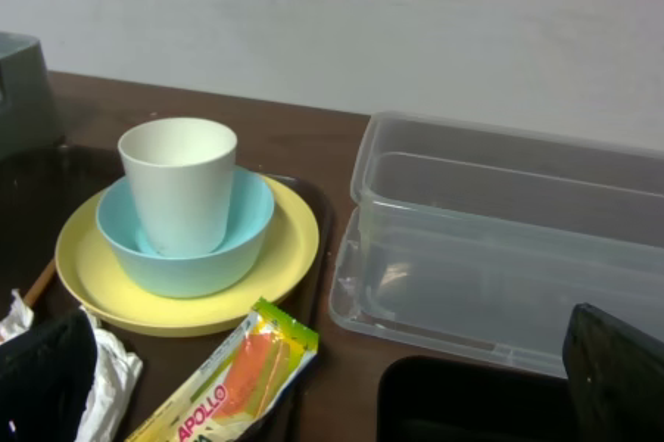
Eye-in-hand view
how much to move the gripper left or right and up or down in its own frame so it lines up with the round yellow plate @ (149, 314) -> You'd move 4.3 in left and 5.3 in down.
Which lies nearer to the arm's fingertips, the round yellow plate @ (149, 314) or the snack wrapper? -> The snack wrapper is the closer one.
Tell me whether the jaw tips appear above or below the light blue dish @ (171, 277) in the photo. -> The jaw tips appear below the light blue dish @ (171, 277) in the photo.
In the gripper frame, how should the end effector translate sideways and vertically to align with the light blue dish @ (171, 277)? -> It's 3.7 in left and 4.4 in down in the gripper's frame.
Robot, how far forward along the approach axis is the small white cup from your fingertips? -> 9.8 in or so.
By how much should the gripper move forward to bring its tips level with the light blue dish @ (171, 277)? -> Looks like 6.9 in.
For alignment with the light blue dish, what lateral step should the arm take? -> Best guess: 3.7 in left.
